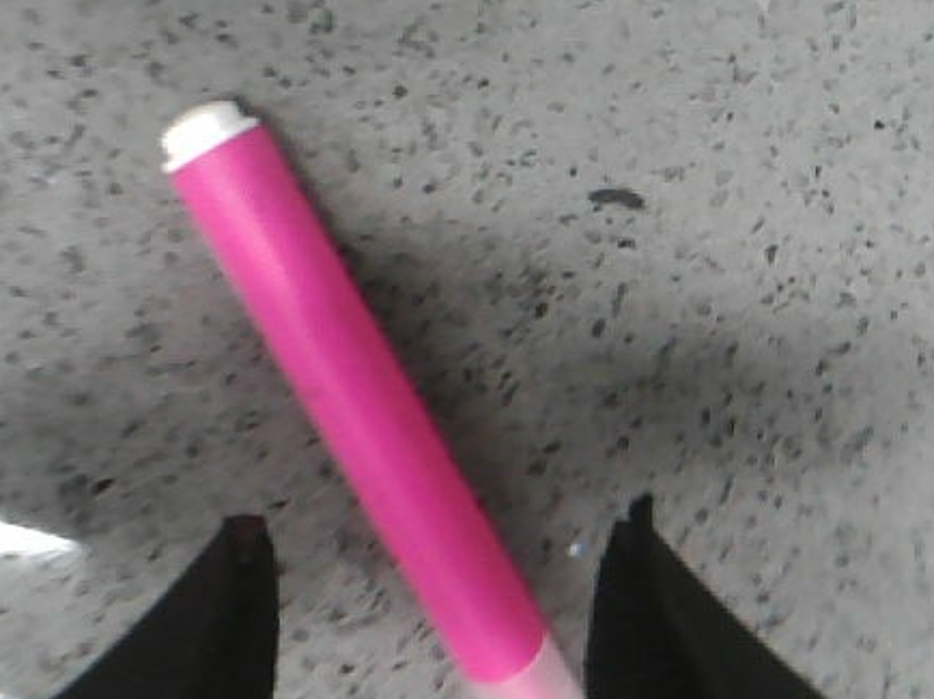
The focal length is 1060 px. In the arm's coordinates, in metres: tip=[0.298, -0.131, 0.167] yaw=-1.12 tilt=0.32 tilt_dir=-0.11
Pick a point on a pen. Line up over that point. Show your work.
Pen: at (336, 381)
Spot straight below the gripper: (383, 487)
Offset right in the picture: about -0.007 m
Offset up in the picture: about 0.016 m
Picture right, in the arm's axes = (cos(yaw), sin(yaw)) = (cos(-1.12), sin(-1.12)) = (0.436, -0.900)
Picture up, in the arm's axes = (-sin(yaw), cos(yaw)) = (0.900, 0.436)
Move = offset right * picture right + offset up * picture up = -0.007 * (0.436, -0.900) + 0.016 * (0.900, 0.436) = (0.011, 0.013) m
Goal = tip + move = (0.298, -0.131) + (0.011, 0.013) = (0.309, -0.118) m
Length of the move = sqrt(0.011^2 + 0.013^2) = 0.017 m
Lined up already (within 0.02 m)? 0.017 < 0.02, so yes
